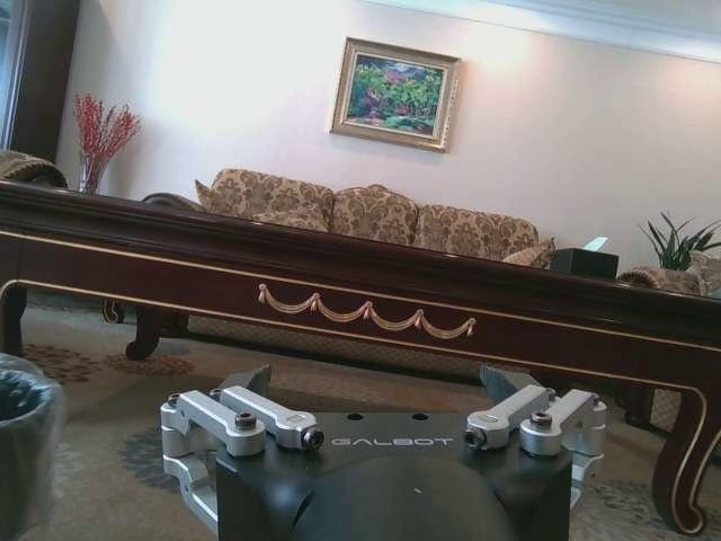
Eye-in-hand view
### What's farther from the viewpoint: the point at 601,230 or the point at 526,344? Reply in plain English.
It's the point at 601,230.

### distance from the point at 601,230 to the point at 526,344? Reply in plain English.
I'd say 242 centimeters.

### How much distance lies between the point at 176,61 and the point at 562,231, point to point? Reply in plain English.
Close to 283 centimeters.

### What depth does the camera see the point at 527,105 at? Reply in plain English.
It's about 298 centimeters away.

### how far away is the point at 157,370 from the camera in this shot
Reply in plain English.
Close to 149 centimeters.

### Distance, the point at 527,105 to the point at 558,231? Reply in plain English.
88 centimeters or so.

